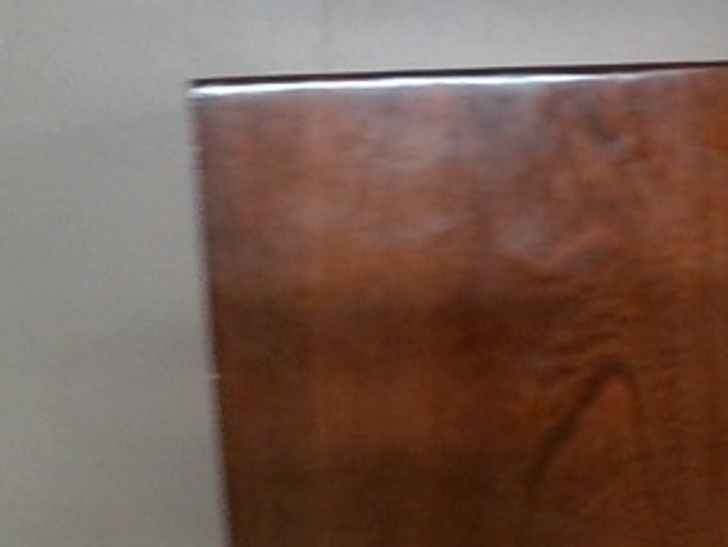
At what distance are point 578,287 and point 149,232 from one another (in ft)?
0.991

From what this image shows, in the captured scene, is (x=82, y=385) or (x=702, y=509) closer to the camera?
(x=702, y=509)

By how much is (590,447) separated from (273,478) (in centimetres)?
12.7

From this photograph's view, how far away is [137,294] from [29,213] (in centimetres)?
7.9

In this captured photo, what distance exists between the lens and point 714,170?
0.342 m

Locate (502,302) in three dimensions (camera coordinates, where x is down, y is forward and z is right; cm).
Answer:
(1.1, 35.4, 5.4)

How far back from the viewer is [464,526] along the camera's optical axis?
1.217 ft

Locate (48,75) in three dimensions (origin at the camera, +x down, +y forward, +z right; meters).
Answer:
(-0.115, 0.552, -0.182)

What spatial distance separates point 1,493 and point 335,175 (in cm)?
37.4

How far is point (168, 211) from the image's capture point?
1.847 feet

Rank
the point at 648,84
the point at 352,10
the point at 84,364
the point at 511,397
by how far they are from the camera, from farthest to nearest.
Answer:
the point at 84,364
the point at 352,10
the point at 511,397
the point at 648,84

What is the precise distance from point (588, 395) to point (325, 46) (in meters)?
0.280

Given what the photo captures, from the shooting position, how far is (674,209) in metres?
0.345

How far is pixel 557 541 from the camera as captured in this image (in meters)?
0.371

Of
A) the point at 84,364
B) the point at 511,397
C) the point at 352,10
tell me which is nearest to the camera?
the point at 511,397

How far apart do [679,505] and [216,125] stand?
236mm

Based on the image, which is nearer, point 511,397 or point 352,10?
point 511,397

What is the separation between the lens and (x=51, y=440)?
1.936 ft

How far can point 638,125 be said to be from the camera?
0.340m

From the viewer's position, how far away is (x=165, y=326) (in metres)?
0.575

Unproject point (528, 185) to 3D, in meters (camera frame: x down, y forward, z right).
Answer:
(-0.033, 0.345, 0.062)

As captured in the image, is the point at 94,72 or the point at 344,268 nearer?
the point at 344,268

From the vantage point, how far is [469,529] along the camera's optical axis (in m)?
0.371
